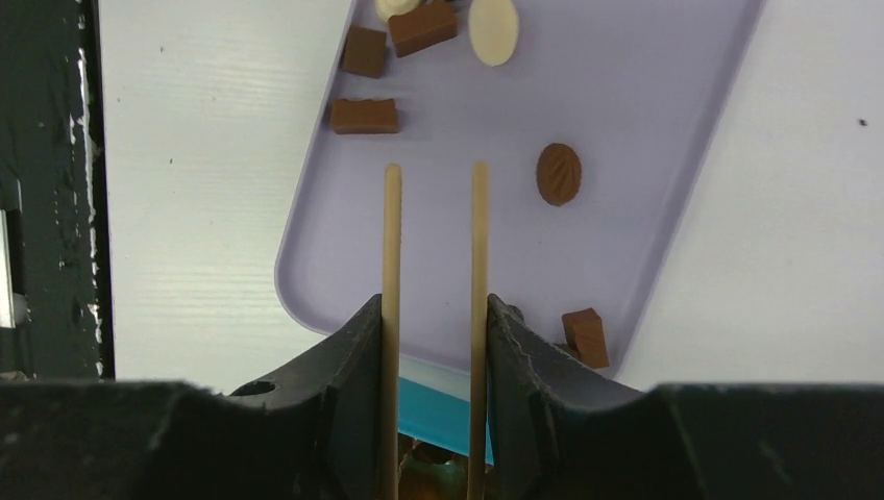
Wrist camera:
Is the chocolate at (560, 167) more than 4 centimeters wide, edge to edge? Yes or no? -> No
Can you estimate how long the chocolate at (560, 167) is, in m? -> It measures roughly 0.035 meters.
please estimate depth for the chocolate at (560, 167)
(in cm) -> It's 25.8 centimeters away.
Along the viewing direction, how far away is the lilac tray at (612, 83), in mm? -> I'd estimate 267 millimeters.
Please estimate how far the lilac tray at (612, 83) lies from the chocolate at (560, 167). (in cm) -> Roughly 6.2 centimeters.
